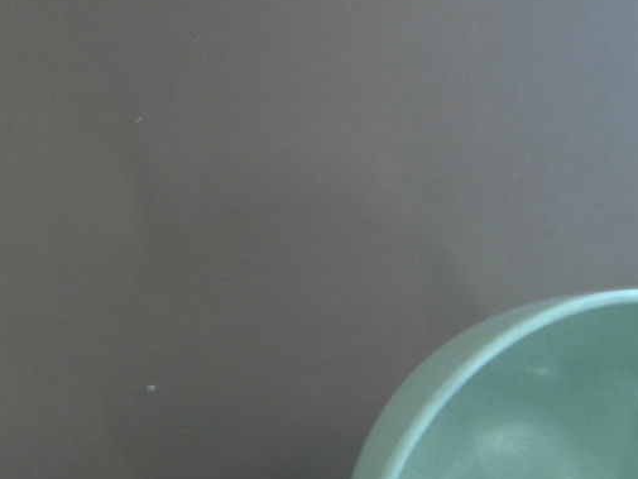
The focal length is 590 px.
For this image, determine the depth of the spot at (287,221). Answer in millimeters. Just the number.
Answer: 215
how about the spot at (451,272), is it farther than 500 mm from the camera
Answer: Nope
Work out which of the spot at (631,279) and the spot at (545,477) is closer to the camera.
Answer: spot at (545,477)
Please estimate how far the spot at (394,125) lies from the spot at (86,354). Answer in millimeters. Just the number.
Answer: 139
Please estimate how far the spot at (147,250) lies from the spot at (451,272). Answer in millimeters. Just the number.
Answer: 113
How much distance lies between the spot at (545,477) and the spot at (287,221), point to point, in millimeters? Just the number.
Answer: 120
